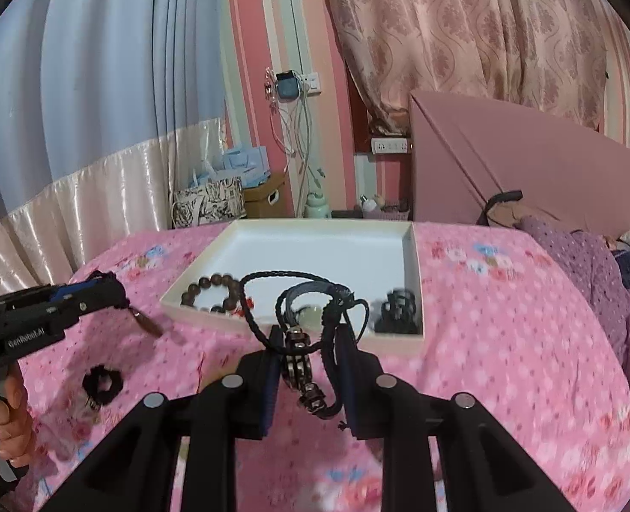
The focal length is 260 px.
<question>depth check: point (x=268, y=458) vs point (x=238, y=64), which is farther
Reply in plain English.</question>
<answer>That's point (x=238, y=64).</answer>
<question>What's the distance from my viewpoint to point (x=270, y=254)? Reply in plain English.</question>
<answer>About 43.6cm from the camera.</answer>
<question>From this vantage point, how far off is point (x=480, y=188)? Reply in plain English.</question>
<answer>The depth is 84.7cm.</answer>
<question>Judge whether point (x=311, y=159) lies more than 200cm away from the camera.</question>
<answer>Nope</answer>
<question>Does point (x=112, y=401) fall at a range of less than 10cm from the camera?</question>
<answer>Nope</answer>
<question>Depth estimate for point (x=387, y=181), please. Reply in plain English.</question>
<answer>Estimated at 106.0cm.</answer>
